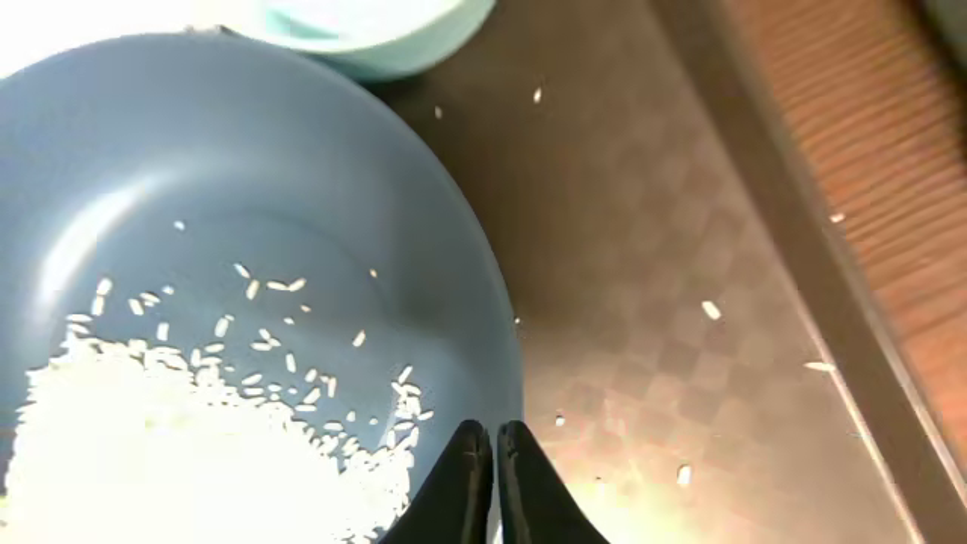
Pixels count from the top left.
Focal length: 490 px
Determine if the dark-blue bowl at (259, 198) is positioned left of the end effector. Yes.
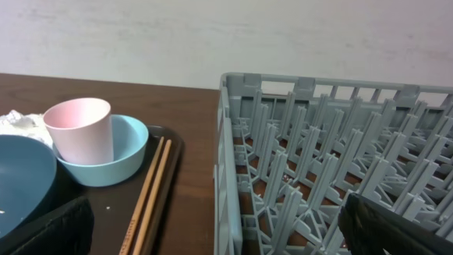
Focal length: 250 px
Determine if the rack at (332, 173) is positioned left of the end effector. No.
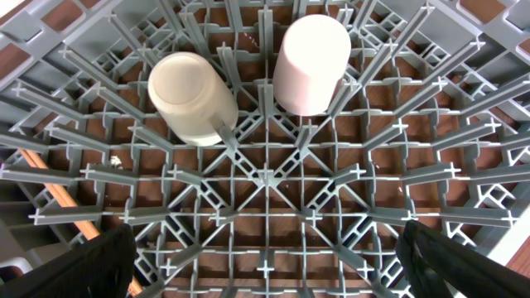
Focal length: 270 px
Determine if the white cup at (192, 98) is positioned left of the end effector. Yes.
